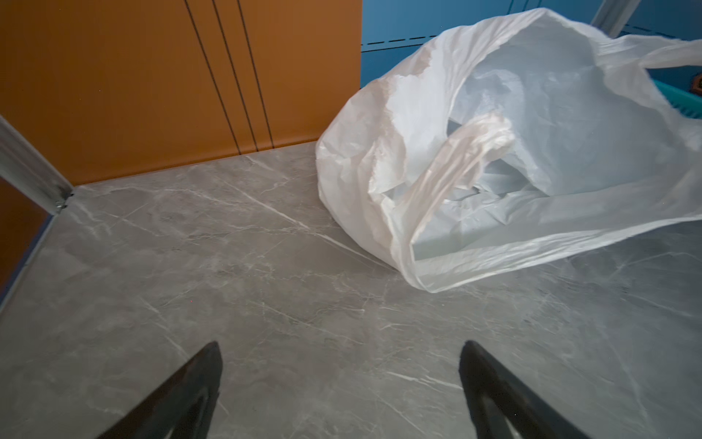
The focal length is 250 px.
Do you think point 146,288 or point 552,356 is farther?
point 146,288

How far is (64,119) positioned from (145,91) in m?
0.138

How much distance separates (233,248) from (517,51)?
0.441 metres

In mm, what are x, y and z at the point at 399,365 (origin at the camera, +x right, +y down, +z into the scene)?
(62, 152, 267)

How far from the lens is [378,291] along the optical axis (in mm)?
322

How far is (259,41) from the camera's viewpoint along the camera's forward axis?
0.418m

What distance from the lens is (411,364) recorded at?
0.268 metres

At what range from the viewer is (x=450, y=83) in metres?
0.265

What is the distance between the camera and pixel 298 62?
1.500 ft

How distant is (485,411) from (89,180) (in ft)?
2.296

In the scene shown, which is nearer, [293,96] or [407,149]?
[407,149]

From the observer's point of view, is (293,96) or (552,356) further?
(293,96)

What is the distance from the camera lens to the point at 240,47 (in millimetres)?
417

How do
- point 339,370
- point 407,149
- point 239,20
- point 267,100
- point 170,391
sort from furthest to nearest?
1. point 267,100
2. point 239,20
3. point 339,370
4. point 407,149
5. point 170,391

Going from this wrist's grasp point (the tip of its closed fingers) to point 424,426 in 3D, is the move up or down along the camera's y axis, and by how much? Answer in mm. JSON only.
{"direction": "down", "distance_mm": 137}

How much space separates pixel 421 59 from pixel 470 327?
0.293 meters

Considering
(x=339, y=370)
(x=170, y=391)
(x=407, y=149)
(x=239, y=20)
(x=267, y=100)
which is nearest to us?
(x=170, y=391)

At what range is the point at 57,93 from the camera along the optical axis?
387 mm

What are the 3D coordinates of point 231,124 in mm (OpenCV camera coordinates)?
(-226, -173, 498)

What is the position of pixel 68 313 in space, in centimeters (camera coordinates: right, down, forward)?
(-34.5, 11.6, 30.9)

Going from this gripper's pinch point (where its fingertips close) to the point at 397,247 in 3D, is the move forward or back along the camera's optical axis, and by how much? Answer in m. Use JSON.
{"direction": "forward", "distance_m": 0.095}

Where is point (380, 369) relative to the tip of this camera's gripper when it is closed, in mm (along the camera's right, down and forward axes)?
(40, 105, 170)

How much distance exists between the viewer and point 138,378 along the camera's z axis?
263 mm

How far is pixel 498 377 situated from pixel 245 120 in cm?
54.1

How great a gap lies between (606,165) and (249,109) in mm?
557

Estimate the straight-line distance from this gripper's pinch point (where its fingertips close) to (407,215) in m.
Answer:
0.116

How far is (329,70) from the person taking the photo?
48.2 centimetres
